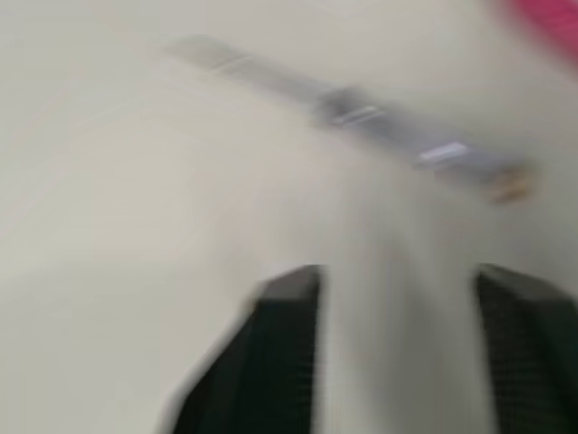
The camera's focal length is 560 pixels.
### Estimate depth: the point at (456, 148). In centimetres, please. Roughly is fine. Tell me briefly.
The depth of the point at (456, 148) is 18 centimetres.

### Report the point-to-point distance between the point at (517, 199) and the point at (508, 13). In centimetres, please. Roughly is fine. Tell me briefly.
From the point at (517, 199) to the point at (508, 13) it is 7 centimetres.

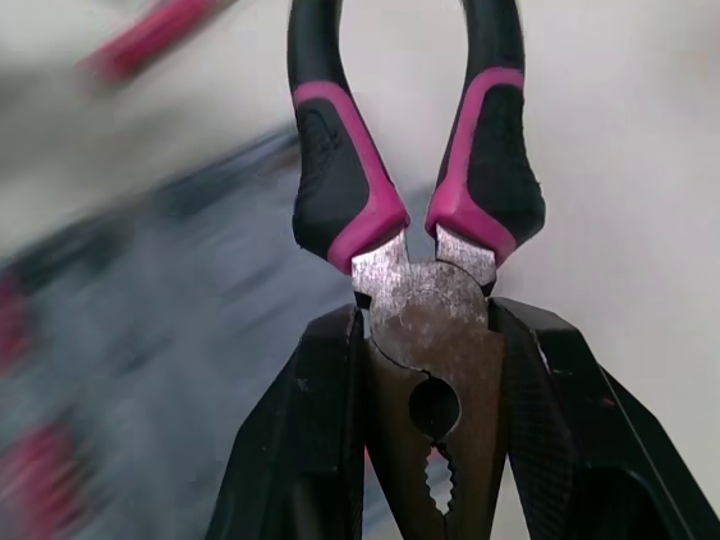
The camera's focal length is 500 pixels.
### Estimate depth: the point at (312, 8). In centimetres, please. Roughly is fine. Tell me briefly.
The depth of the point at (312, 8) is 10 centimetres.

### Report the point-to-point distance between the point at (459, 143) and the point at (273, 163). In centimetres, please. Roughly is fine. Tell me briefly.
From the point at (459, 143) to the point at (273, 163) it is 20 centimetres.

